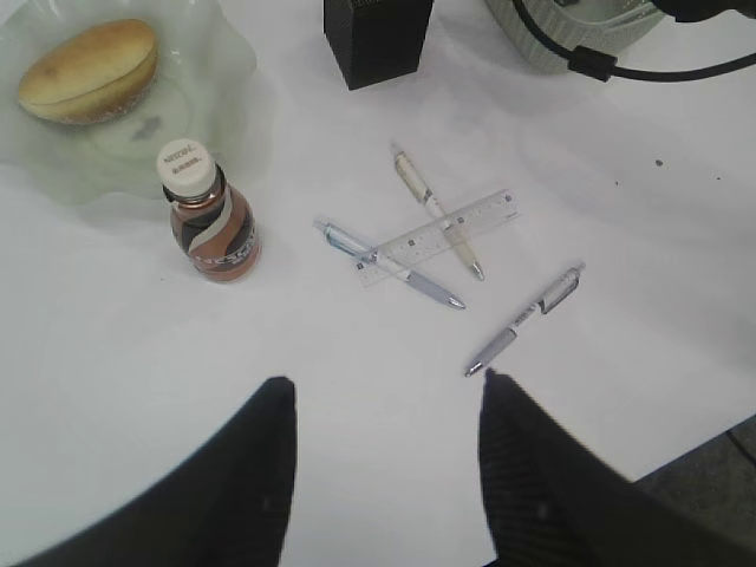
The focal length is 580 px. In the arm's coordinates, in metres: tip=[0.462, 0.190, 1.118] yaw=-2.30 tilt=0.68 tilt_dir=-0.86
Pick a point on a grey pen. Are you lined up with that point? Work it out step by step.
Grey pen: at (339, 239)
Where the gripper would land if it went straight down: (336, 436)
Offset right in the picture ≈ -0.002 m
Offset up in the picture ≈ 0.164 m
Picture right, in the arm's axes = (cos(yaw), sin(yaw)) = (cos(-2.30), sin(-2.30)) = (-0.666, -0.746)
Picture up, in the arm's axes = (-sin(yaw), cos(yaw)) = (0.746, -0.666)
Move = offset right × picture right + offset up × picture up = -0.002 × (-0.666, -0.746) + 0.164 × (0.746, -0.666) = (0.124, -0.108) m
New position = tip + move = (0.462, 0.190) + (0.124, -0.108) = (0.586, 0.082) m
Distance to move = √(0.124² + (-0.108)²) = 0.164 m
Lined up (within 0.02 m)? 0.164 ≥ 0.02, so no
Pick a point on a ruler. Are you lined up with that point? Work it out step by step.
Ruler: at (470, 221)
Where the gripper would land if it went straight down: (336, 436)
Offset right in the picture ≈ 0.115 m
Offset up in the picture ≈ 0.187 m
Picture right, in the arm's axes = (cos(yaw), sin(yaw)) = (cos(-2.30), sin(-2.30)) = (-0.666, -0.746)
Picture up, in the arm's axes = (-sin(yaw), cos(yaw)) = (0.746, -0.666)
Move = offset right × picture right + offset up × picture up = 0.115 × (-0.666, -0.746) + 0.187 × (0.746, -0.666) = (0.063, -0.210) m
New position = tip + move = (0.462, 0.190) + (0.063, -0.210) = (0.525, -0.020) m
Distance to move = √(0.063² + (-0.210)²) = 0.219 m
Lined up (within 0.02 m)? 0.219 ≥ 0.02, so no
